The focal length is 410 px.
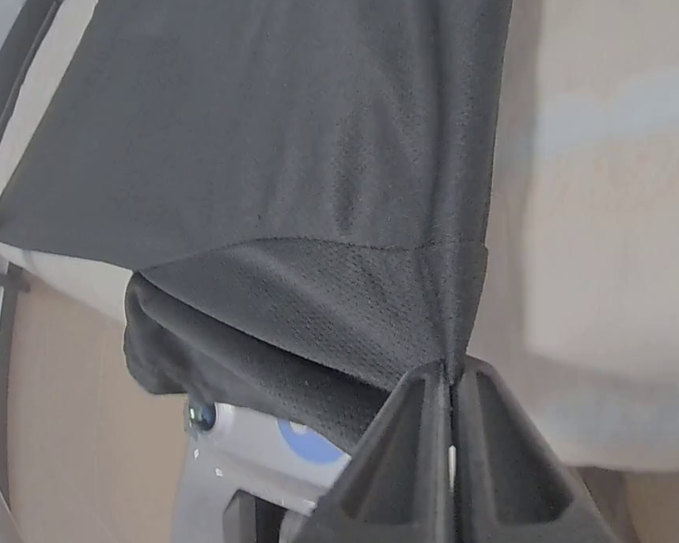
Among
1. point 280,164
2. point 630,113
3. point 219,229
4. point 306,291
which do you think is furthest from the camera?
point 219,229

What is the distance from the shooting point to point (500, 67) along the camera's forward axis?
0.102 m

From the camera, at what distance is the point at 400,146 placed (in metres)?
0.123

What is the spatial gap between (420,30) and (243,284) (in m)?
0.118

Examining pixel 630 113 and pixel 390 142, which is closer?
pixel 630 113

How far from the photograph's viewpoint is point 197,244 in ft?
0.654

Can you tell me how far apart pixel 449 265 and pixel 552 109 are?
5.1 cm

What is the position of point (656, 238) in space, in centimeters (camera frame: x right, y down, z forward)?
(7.2, -0.4, 7.7)

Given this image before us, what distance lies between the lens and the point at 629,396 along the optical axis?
8.5 cm

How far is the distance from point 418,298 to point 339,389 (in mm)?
49

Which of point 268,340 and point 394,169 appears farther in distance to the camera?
point 268,340

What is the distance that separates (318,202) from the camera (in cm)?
14.6

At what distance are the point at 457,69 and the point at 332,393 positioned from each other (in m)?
0.113

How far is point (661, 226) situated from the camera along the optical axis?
7.7 centimetres

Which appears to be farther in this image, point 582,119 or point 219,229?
point 219,229

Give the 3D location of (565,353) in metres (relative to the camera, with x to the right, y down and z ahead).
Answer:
(0.054, 0.023, 0.094)

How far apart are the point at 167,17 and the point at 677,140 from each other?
352 mm

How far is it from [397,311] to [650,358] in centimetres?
6.6

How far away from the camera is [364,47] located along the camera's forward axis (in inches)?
5.37

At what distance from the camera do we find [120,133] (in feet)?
0.949

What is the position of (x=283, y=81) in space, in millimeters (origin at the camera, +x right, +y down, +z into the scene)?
(-28, -82, 172)

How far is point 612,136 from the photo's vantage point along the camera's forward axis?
0.084 m

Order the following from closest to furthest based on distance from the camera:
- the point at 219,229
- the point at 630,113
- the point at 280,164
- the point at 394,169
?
1. the point at 630,113
2. the point at 394,169
3. the point at 280,164
4. the point at 219,229
